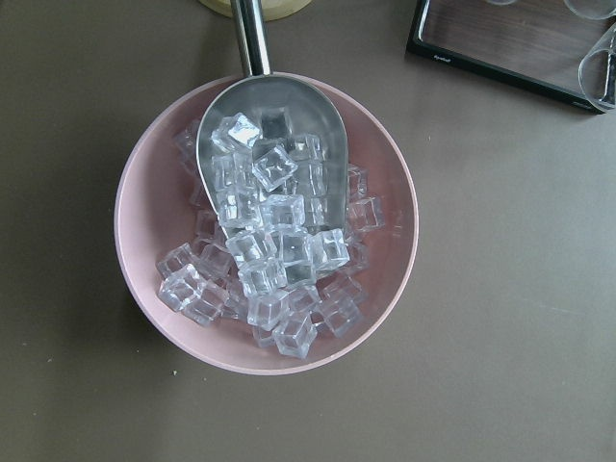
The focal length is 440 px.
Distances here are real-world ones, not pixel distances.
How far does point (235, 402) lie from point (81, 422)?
0.122 metres

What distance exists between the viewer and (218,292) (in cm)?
32.3

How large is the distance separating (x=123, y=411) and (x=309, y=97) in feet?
0.941

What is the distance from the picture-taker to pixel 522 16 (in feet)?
1.417

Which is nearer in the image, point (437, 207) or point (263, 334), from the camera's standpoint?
point (263, 334)

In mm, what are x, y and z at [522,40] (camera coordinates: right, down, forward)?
(206, -183, 430)

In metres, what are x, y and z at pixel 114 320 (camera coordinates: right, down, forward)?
(-0.160, 0.075, 0.365)

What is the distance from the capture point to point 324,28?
1.338ft

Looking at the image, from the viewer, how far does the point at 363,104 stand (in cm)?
40.8

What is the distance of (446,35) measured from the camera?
0.418 m

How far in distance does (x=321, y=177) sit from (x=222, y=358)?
0.451 ft

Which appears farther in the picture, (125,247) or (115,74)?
(115,74)

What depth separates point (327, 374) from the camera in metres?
0.386

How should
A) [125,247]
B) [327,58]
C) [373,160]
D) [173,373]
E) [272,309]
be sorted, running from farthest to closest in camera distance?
[327,58], [173,373], [373,160], [272,309], [125,247]

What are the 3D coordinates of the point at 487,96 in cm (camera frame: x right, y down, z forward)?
(17.1, -12.7, 42.6)

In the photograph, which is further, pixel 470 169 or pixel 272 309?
pixel 470 169

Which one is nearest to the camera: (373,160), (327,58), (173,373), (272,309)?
(272,309)

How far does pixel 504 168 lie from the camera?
423 millimetres

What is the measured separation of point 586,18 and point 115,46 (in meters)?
0.451

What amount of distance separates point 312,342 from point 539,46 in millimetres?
361

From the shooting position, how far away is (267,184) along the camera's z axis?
297 mm

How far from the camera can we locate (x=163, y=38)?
1.268ft

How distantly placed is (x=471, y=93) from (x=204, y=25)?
0.832ft
